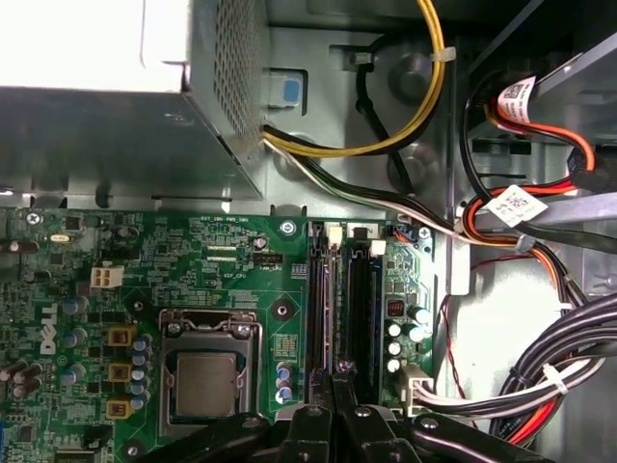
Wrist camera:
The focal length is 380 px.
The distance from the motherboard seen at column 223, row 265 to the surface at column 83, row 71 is 148 mm.
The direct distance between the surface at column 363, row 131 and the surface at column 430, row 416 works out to 158 mm.
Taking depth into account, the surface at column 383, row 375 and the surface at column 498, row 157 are 135 mm apart.
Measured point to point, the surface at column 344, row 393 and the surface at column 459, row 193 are 138 mm apart.
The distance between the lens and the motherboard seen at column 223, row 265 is 202 mm.
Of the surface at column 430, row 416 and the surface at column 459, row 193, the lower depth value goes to the surface at column 430, row 416.
